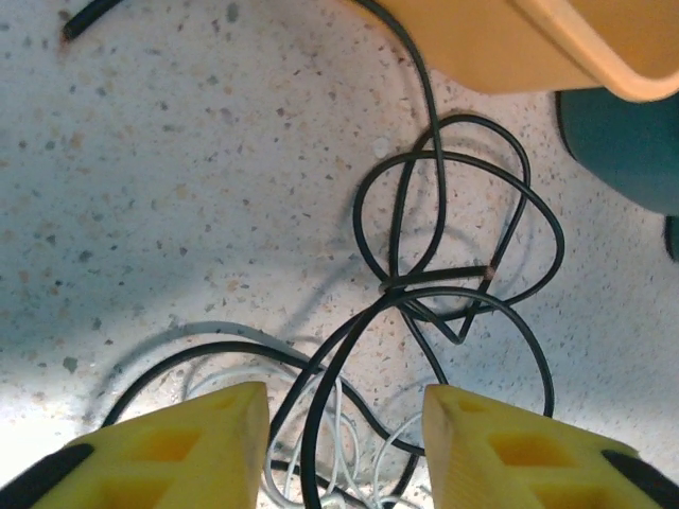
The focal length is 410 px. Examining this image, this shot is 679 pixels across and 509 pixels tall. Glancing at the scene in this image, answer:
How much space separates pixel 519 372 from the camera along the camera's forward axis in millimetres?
217

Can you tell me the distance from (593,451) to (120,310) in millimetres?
111

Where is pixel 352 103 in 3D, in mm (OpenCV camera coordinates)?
(5, -51, 140)

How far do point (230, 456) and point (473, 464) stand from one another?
38mm

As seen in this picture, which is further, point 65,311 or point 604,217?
point 604,217

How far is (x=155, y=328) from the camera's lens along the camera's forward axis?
11.7 cm

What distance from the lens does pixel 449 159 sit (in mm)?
161

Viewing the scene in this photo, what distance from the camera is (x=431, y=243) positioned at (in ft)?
0.55

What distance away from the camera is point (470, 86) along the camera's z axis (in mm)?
153

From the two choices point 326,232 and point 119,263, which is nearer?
point 119,263

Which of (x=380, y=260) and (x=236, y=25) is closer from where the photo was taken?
(x=236, y=25)

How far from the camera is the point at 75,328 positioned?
4.18 inches

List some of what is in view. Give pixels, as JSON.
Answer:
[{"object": "black cable", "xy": [456, 212]}]

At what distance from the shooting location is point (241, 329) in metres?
0.13

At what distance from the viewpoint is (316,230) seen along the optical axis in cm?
14.0

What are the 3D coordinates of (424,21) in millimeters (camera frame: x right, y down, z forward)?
(24, -65, 115)

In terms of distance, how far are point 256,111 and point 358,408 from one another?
11.4 cm

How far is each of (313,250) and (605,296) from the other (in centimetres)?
21.2
